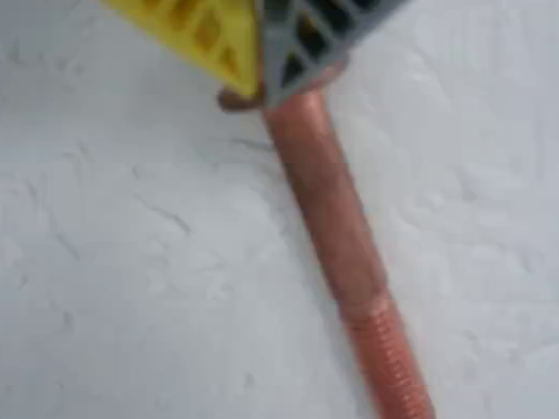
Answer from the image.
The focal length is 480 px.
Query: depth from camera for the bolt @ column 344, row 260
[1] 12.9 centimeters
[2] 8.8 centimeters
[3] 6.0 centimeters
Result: [1]
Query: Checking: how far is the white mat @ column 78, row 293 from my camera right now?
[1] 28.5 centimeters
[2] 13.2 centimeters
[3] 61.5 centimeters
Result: [2]
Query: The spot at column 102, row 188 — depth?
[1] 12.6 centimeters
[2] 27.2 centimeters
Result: [1]
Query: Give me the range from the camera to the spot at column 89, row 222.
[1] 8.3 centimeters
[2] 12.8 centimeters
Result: [2]
